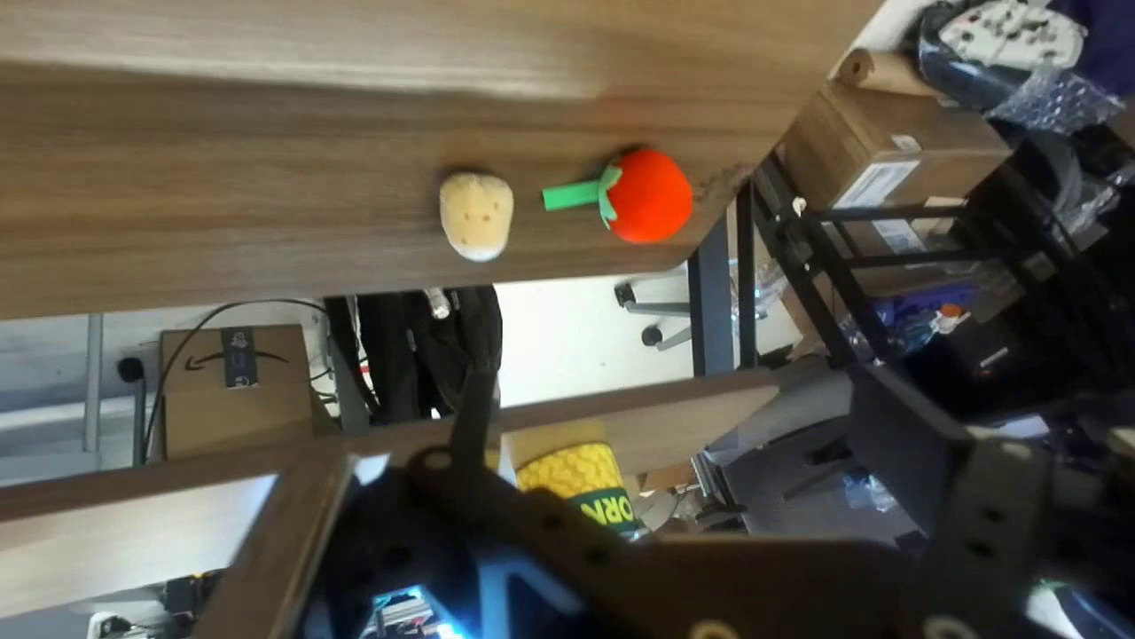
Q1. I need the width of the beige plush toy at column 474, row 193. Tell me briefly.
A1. Around 3.6 cm, I'd say.

